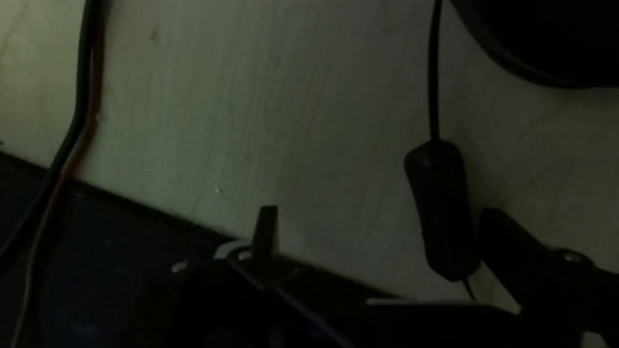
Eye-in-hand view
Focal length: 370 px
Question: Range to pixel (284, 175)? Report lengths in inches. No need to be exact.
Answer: 6 in

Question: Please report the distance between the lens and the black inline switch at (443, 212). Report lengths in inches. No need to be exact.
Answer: 6 in

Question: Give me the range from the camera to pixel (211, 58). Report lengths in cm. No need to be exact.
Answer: 15 cm

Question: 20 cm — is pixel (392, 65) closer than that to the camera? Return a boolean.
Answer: true

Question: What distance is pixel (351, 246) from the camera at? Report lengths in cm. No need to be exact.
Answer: 17 cm

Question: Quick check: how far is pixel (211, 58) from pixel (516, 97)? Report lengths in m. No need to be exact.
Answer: 0.12 m

